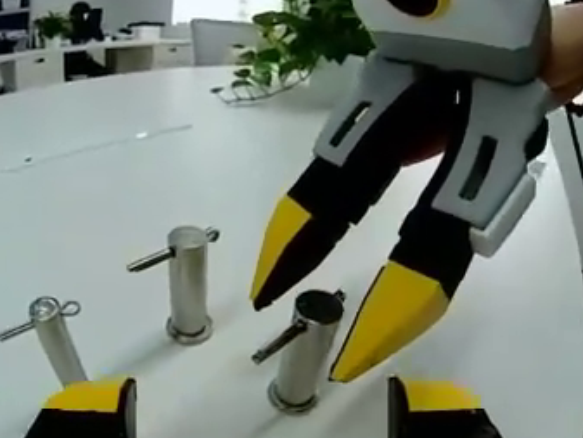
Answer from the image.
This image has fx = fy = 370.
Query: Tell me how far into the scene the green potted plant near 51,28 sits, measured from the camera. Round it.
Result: 2.64 m.
